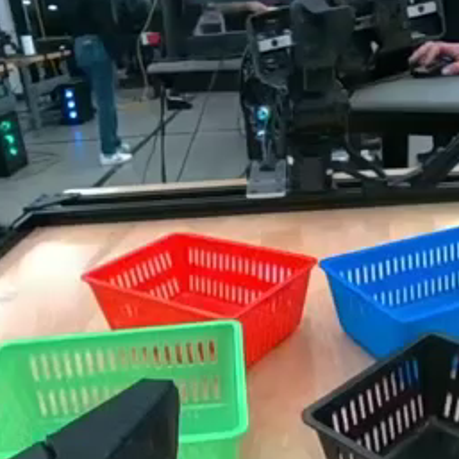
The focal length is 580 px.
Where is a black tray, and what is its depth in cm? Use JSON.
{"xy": [390, 422], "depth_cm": 33.6}
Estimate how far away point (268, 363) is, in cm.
43.9
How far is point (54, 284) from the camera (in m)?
0.620
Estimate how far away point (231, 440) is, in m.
0.283
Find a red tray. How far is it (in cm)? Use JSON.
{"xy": [195, 279], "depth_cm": 54.5}
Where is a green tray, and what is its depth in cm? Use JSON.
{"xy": [49, 377], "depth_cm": 37.7}
